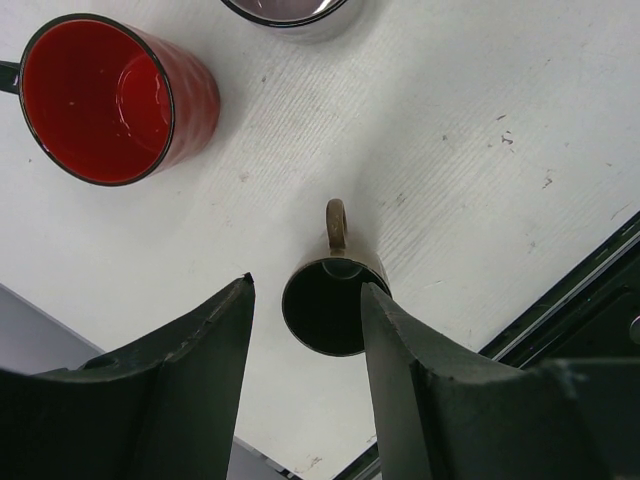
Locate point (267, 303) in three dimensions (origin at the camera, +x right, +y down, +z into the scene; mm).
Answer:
(-43, 50, 337)

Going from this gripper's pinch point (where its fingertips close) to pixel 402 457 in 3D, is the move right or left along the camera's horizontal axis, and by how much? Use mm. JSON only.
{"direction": "right", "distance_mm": 22}

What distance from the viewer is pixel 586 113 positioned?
0.852ft

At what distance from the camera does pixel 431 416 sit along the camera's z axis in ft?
0.189

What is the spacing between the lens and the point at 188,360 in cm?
8.1

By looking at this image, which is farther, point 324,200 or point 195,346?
point 324,200

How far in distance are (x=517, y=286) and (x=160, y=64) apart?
0.289 meters

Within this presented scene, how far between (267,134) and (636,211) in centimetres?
27.1

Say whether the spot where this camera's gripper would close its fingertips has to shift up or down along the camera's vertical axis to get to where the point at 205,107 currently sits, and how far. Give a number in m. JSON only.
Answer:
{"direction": "up", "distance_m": 0.105}

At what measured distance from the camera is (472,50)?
0.255 m

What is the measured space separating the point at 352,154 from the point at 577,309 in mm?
216

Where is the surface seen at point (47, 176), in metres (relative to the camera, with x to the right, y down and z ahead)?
(-0.222, -0.056, 0.319)

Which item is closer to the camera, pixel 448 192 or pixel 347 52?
pixel 347 52

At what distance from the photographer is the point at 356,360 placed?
1.138ft

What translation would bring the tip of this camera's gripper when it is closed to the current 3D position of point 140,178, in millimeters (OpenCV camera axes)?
(-95, -54, 71)

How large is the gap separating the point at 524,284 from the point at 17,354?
0.455 m

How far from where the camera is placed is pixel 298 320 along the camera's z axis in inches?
9.92

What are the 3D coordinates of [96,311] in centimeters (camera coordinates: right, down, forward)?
(-20.5, 6.2, 36.0)

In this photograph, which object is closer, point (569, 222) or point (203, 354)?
point (203, 354)

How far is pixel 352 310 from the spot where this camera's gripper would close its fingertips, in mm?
132

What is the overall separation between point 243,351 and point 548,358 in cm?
28.5

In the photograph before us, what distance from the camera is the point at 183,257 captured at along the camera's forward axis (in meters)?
0.331

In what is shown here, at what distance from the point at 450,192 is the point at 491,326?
11.9 centimetres

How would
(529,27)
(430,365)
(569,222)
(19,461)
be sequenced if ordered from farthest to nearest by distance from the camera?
(569,222) → (529,27) → (430,365) → (19,461)

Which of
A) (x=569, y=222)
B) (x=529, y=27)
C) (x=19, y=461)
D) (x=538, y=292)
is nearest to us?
(x=19, y=461)

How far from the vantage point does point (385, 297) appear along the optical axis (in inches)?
4.84

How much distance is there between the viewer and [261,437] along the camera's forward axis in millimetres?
390
